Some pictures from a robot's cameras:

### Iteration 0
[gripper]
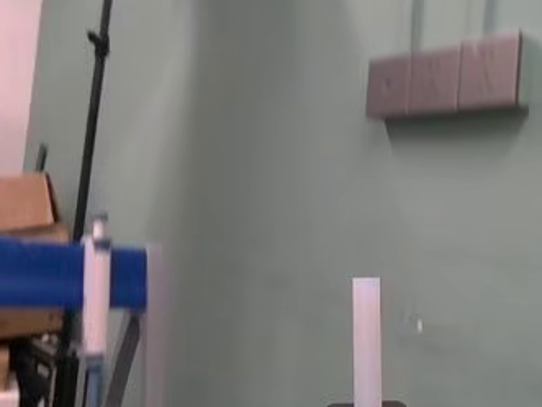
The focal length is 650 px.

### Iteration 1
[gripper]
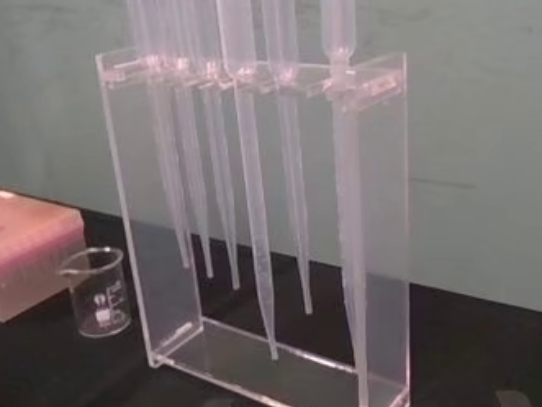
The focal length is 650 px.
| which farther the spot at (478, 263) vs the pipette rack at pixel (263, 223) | The spot at (478, 263) |
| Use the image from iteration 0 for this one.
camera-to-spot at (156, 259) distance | 75.2 cm |
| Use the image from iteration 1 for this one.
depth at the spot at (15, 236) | 47.4 cm |
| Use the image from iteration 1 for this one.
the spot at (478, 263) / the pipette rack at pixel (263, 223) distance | 46.8 cm |
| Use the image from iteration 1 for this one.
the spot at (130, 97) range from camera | 34.9 cm |
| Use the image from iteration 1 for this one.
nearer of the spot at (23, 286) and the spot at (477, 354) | The spot at (477, 354) |
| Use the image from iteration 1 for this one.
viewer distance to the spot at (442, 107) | 67.5 cm |
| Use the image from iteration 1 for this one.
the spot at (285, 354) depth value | 39.3 cm |
